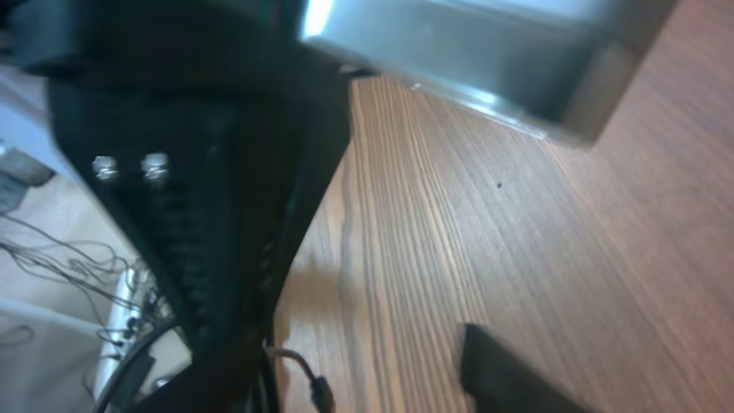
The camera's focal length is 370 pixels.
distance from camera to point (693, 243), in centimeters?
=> 32.3 centimeters
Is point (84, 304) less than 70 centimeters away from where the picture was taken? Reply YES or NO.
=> NO
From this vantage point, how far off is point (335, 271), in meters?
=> 0.435 meters
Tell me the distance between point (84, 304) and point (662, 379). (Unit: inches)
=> 83.3 inches
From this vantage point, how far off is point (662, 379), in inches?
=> 11.2 inches
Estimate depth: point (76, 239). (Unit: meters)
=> 1.895 meters
